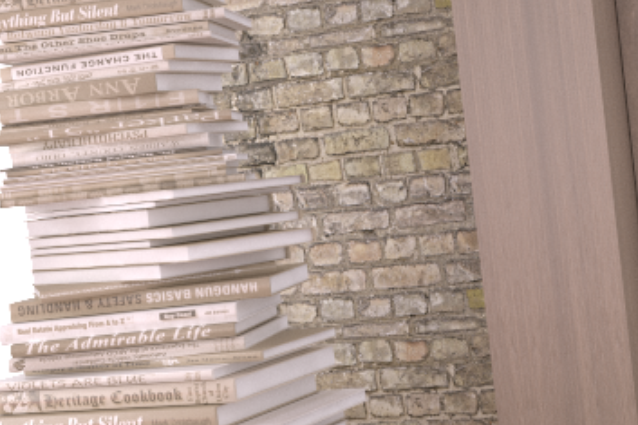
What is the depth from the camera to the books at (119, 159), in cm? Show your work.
Edges: (13, 166), (224, 146)
Physical size across the line of sight ≈ 42.8 cm
Apparent size = sqrt((224 - 13)^2 + (166 - 146)^2) = 212 px
Focal length ≈ 1600 px
Depth = focal length * physical size / apparent size = 1600 * 42.8 / 212 = 323.0 cm
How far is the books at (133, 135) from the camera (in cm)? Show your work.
Edges: (0, 145), (245, 122)
Physical size across the line of sight ≈ 52.1 cm
Apparent size = sqrt((245 - 0)^2 + (145 - 122)^2) = 246 px
Depth = focal length * physical size / apparent size = 1600 * 52.1 / 246 = 338.9 cm
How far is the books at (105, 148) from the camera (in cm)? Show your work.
Edges: (13, 160), (224, 139)
Physical size across the line of sight ≈ 43.0 cm
Apparent size = sqrt((224 - 13)^2 + (160 - 139)^2) = 212 px
Depth = focal length * physical size / apparent size = 1600 * 43.0 / 212 = 324.5 cm
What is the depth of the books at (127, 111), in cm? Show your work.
Edges: (1, 125), (230, 107)
Physical size across the line of sight ≈ 46.1 cm
Apparent size = sqrt((230 - 1)^2 + (125 - 107)^2) = 230 px
Depth = focal length * physical size / apparent size = 1600 * 46.1 / 230 = 320.7 cm
